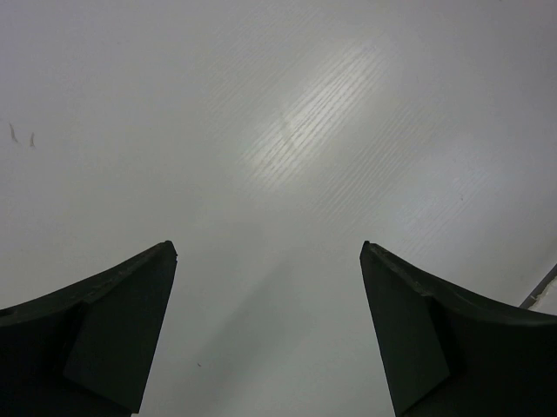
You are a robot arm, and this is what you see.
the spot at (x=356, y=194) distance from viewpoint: 33.6 cm.
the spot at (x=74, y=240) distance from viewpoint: 31.3 cm.
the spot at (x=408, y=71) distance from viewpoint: 33.9 cm.
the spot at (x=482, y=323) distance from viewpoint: 6.0 cm.
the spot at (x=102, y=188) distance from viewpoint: 31.5 cm.
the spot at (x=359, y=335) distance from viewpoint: 33.8 cm.
